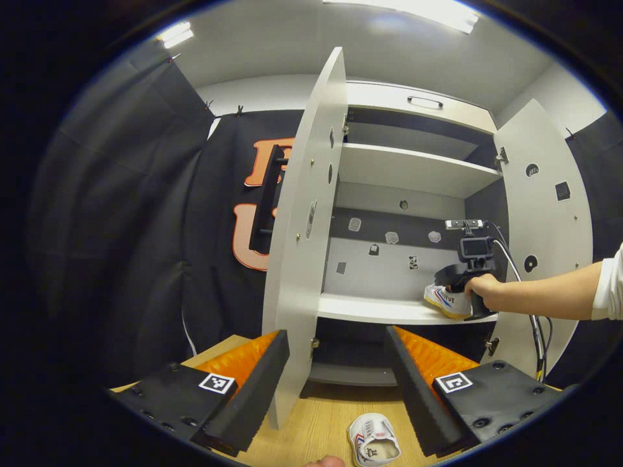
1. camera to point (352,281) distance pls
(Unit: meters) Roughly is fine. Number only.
0.68
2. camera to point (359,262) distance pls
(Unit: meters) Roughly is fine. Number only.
0.69
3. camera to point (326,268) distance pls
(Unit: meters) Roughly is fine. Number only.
0.71
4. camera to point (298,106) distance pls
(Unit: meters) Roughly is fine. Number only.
1.12
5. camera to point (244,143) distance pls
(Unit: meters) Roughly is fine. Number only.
1.06
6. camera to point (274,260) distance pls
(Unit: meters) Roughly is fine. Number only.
0.18
